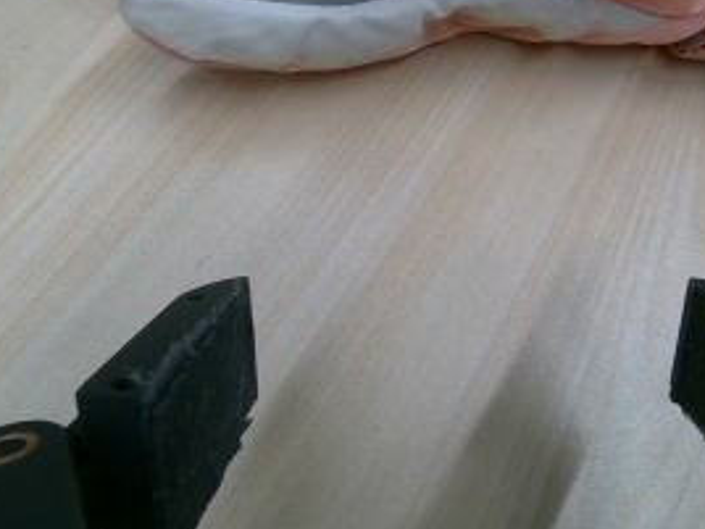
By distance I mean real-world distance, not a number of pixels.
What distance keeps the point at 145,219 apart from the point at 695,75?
0.506 ft

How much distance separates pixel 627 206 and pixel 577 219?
0.048 feet

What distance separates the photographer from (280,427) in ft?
0.39

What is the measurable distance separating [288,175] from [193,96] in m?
0.03

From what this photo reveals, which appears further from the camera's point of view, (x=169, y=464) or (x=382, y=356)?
(x=382, y=356)

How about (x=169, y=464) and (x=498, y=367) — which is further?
(x=498, y=367)

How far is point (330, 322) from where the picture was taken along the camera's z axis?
0.13 metres

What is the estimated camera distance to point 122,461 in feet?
0.21

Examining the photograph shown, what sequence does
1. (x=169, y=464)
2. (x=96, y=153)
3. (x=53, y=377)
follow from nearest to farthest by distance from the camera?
1. (x=169, y=464)
2. (x=53, y=377)
3. (x=96, y=153)

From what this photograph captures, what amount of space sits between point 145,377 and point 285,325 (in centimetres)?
6.2

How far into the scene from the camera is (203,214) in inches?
5.34

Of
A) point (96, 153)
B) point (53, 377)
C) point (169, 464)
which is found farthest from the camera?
point (96, 153)

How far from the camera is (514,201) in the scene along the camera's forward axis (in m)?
0.14

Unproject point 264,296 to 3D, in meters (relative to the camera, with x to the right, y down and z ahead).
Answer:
(-0.019, 0.007, 0.128)

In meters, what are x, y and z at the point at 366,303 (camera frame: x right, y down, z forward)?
(0.004, 0.009, 0.128)

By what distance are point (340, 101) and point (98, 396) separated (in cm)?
10.6

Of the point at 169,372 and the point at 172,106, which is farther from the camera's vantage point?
the point at 172,106

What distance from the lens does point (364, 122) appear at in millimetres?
147

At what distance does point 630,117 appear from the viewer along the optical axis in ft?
0.49

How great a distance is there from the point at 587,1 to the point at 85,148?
0.415 feet

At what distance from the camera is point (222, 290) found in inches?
3.38

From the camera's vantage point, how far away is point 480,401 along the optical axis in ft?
0.39

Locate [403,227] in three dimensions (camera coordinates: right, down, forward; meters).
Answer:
(0.012, -0.009, 0.135)
